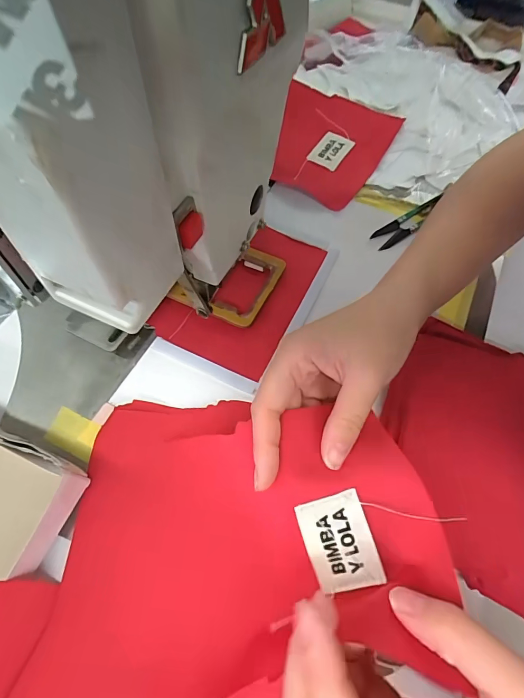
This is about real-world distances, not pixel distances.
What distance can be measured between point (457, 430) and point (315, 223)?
0.23 metres

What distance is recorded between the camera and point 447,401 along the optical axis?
276mm

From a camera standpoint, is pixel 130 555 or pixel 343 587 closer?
pixel 343 587

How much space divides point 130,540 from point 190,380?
113 mm

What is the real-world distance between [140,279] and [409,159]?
0.38 meters

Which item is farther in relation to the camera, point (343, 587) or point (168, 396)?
point (168, 396)

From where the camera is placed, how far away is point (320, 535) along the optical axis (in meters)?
0.20

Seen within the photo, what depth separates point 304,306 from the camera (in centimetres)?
31.8

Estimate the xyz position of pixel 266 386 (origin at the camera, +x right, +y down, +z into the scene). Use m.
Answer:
(0.002, 0.020, 0.204)

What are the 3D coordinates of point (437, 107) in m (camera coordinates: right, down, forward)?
(0.208, -0.287, 0.447)

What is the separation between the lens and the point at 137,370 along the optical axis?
0.950ft

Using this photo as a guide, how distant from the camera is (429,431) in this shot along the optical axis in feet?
0.86

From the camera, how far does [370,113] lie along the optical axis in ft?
1.41

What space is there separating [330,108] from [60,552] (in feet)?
1.61

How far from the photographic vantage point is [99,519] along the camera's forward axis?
0.23 meters

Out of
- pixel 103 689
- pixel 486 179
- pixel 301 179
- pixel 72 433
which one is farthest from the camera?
pixel 301 179

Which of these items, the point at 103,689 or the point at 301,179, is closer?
the point at 103,689

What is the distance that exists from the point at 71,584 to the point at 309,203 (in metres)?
0.37

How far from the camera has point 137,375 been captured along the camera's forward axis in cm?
28.8

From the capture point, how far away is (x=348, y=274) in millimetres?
354

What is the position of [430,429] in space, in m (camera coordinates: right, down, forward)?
(0.118, 0.056, 0.264)

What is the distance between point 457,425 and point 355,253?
178 mm

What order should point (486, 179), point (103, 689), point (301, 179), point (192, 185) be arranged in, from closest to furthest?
point (192, 185)
point (103, 689)
point (486, 179)
point (301, 179)
